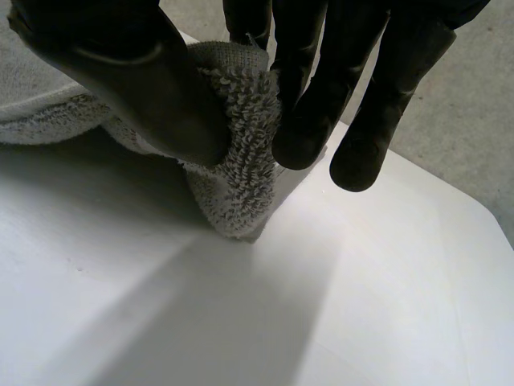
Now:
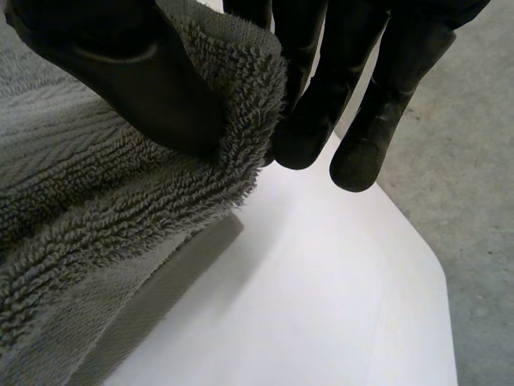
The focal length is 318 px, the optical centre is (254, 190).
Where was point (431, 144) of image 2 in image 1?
[439, 113]
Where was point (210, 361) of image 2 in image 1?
[348, 253]
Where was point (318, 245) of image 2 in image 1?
[381, 198]
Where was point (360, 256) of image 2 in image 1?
[414, 203]
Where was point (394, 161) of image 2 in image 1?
[414, 137]
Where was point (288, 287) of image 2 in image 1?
[373, 220]
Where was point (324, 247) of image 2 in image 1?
[385, 199]
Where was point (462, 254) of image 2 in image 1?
[501, 193]
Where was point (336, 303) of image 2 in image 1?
[409, 229]
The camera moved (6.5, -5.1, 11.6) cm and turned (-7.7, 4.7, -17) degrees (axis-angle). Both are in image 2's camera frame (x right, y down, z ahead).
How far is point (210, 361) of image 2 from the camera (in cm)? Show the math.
In image 1: (348, 253)
Lens distortion: small
Corrected for the turn = (348, 253) rotated by (7.7, -4.7, 17) degrees = (304, 229)
Shift in y = 229 - 361 = -132 px
Pixels from centre = 229 - 190 = 39 px
Depth = (focal length * move down - pixels from centre * move ahead) / shift = (318 * (-5.1) - 39 * 11.6) / (-132) = (-1621.8 - 452.4) / (-132) = -2074.2 / (-132) = 15.7 cm
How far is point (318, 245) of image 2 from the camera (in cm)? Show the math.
In image 1: (381, 198)
Lens distortion: small
Corrected for the turn = (381, 198) rotated by (7.7, -4.7, 17) degrees = (350, 188)
Shift in y = 188 - 245 = -57 px
Pixels from centre = 188 - 190 = -2 px
Depth = (focal length * move down - pixels from centre * move ahead) / shift = (318 * (-5.1) - (-2) * 11.6) / (-57) = (-1621.8 - (-23.2)) / (-57) = -1598.6 / (-57) = 28.0 cm
